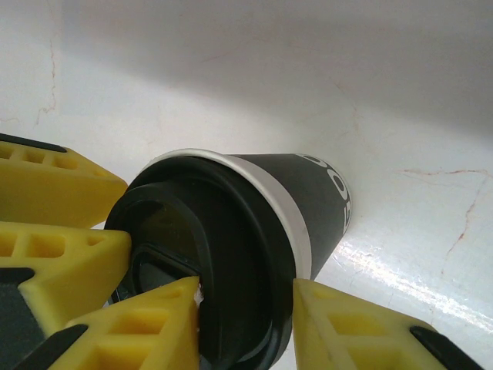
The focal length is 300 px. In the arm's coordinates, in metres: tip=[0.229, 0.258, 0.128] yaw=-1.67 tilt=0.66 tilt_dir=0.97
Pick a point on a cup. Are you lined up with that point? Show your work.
Cup: pixel (316, 200)
Going straight down, the gripper lands at: (249, 293)
Offset right in the picture ~ 0.000 m
Offset up in the picture ~ 0.020 m
Picture right, in the arm's axes = (cos(yaw), sin(yaw)) = (cos(-1.67), sin(-1.67)) = (-0.099, -0.995)
Picture up, in the arm's axes = (-sin(yaw), cos(yaw)) = (0.995, -0.099)
Move = offset right * picture right + offset up * picture up = 0.000 * (-0.099, -0.995) + 0.020 * (0.995, -0.099) = (0.020, -0.002) m
Goal = tip + move = (0.229, 0.258) + (0.020, -0.002) = (0.249, 0.256) m
Length of the move = sqrt(0.020**2 + (-0.002)**2) = 0.02010 m
Lined up (within 0.02 m)? 0.02010 >= 0.02, so no
